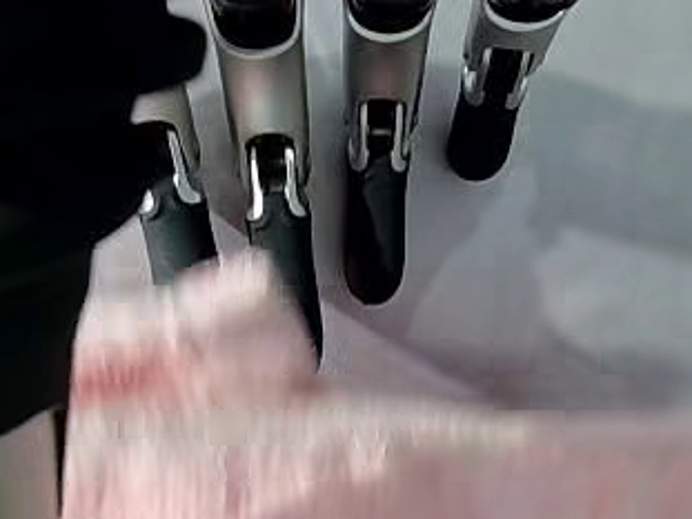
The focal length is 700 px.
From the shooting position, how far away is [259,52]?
0.132 m

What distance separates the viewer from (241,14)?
12.4 cm

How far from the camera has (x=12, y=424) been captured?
65 millimetres

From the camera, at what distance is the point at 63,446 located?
80 mm

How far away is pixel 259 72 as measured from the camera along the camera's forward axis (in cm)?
13.4
